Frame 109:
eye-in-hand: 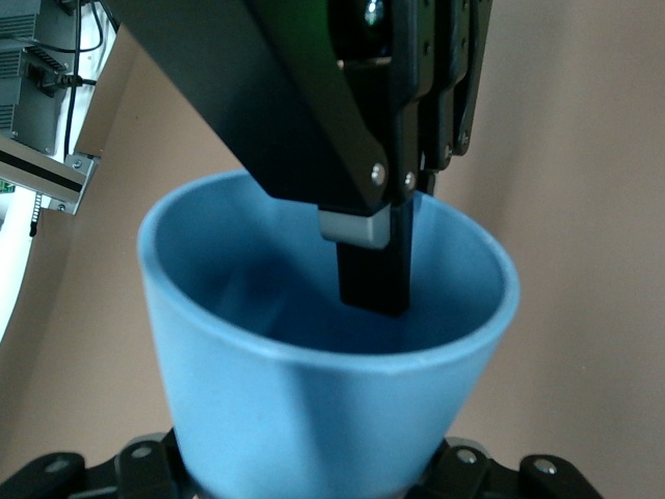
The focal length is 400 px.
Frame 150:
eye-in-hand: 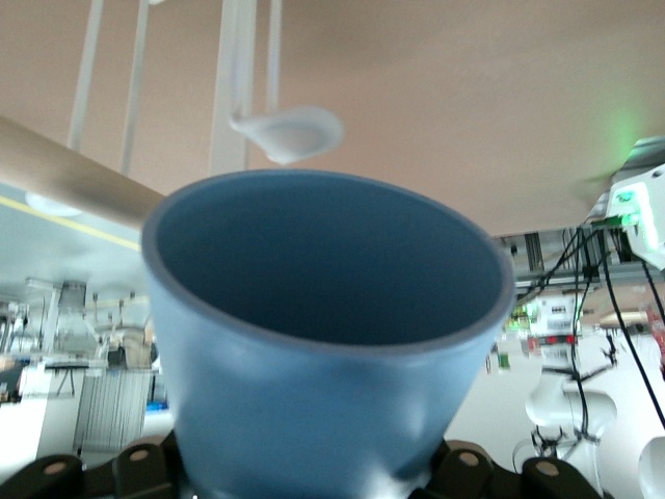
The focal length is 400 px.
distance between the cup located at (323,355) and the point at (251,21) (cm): 16.4
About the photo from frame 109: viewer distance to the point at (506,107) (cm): 45.1
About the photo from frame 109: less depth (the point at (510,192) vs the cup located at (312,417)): cup located at (312,417)
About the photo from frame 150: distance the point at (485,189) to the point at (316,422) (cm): 49.1
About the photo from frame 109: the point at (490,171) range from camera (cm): 44.1
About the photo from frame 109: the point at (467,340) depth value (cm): 8.5
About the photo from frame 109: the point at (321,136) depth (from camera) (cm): 8.6
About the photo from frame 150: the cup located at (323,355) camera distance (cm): 6.2
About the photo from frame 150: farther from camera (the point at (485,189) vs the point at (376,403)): point at (485,189)
